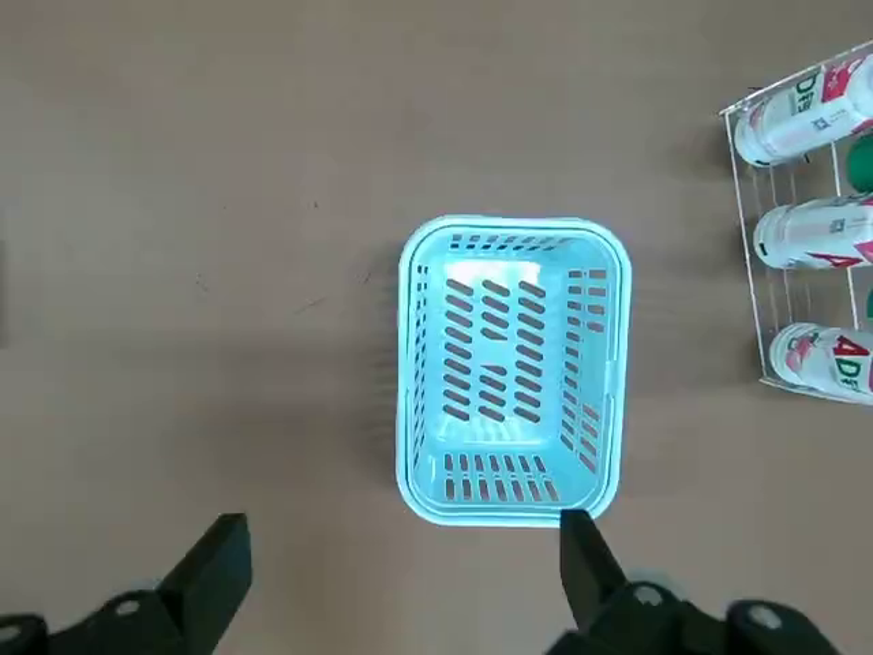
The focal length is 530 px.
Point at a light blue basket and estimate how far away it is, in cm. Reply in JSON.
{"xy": [513, 370], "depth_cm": 61.0}
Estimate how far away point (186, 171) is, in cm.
58.9
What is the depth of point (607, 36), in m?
0.583
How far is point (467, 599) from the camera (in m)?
0.636
